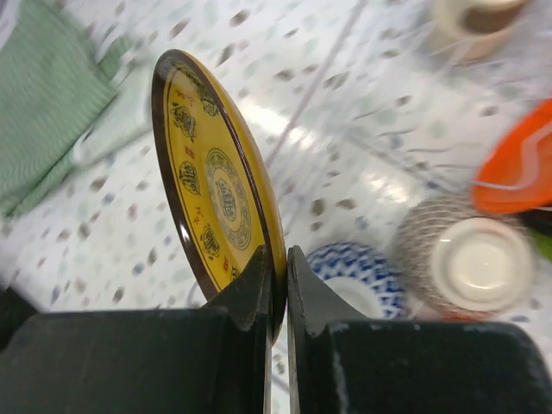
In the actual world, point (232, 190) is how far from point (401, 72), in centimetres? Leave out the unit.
26.7
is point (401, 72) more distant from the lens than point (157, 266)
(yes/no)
No
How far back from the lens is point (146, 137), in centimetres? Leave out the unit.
42.0
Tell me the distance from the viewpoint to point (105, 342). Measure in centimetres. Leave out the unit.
3.2
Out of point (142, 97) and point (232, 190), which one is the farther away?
point (142, 97)
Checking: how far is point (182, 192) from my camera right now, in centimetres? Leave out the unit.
21.2
